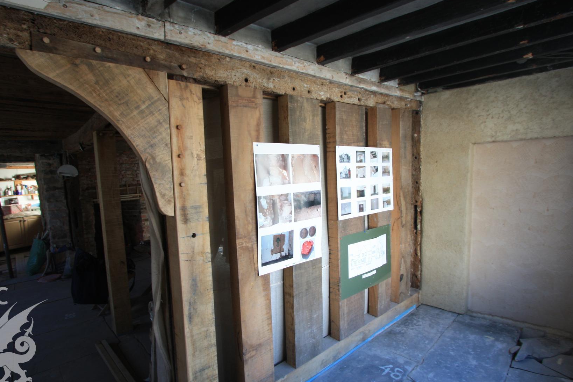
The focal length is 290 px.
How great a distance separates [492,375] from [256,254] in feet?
7.68

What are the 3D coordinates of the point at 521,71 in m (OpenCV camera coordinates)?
(2.28, -1.16, 2.94)

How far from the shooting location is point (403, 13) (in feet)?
6.40

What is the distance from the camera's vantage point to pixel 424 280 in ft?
12.7

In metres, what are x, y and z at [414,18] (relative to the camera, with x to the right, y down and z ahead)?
(0.82, -1.10, 1.93)

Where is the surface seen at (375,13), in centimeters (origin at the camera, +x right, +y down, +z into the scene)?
(49, -97, 165)

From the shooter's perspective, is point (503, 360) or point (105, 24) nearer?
point (105, 24)

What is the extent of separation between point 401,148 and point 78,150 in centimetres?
488

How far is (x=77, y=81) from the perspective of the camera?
1.36 meters

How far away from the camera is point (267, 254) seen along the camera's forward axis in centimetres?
208

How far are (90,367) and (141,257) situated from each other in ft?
14.3

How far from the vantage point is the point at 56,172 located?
5.98m

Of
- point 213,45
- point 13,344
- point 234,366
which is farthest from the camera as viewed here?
point 13,344

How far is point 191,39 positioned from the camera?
1701 mm

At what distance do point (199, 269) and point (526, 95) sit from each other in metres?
3.61

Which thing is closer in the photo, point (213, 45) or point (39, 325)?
point (213, 45)

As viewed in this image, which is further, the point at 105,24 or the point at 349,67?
the point at 349,67

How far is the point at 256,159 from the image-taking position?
6.61 feet

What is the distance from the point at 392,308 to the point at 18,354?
13.2 feet

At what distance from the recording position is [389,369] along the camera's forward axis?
8.52ft

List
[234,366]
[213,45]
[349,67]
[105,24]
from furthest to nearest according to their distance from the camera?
[349,67] > [234,366] > [213,45] > [105,24]

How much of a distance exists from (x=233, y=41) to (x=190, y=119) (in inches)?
23.1

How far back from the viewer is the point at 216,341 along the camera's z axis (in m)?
2.01
